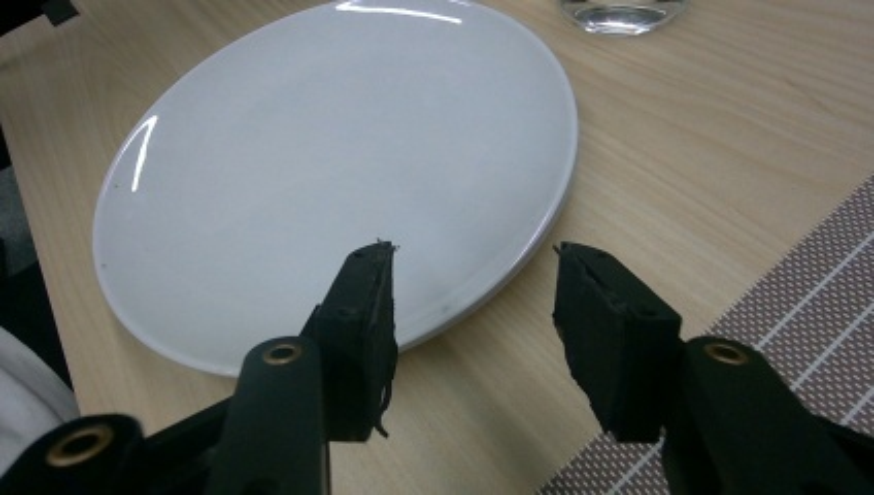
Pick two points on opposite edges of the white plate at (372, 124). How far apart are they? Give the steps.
Real size ≈ 19.3 cm
Edges: (94, 218), (575, 143)
Apparent size = sqrt((575 - 94)^2 + (218 - 143)^2) = 487 px
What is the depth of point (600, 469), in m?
0.126
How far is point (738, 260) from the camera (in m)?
0.150
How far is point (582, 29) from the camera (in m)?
0.228
